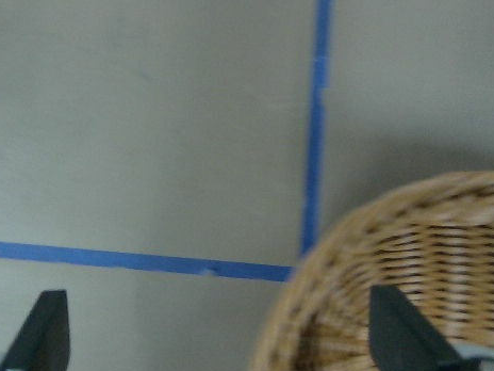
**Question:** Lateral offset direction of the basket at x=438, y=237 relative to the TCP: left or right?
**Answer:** Right.

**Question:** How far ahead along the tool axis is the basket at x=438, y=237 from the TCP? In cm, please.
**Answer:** 13.5cm.

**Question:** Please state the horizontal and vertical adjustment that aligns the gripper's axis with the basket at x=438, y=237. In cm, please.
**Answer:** Right by 14.3cm; down by 2.8cm.

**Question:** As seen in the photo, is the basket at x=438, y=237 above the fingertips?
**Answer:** Yes.

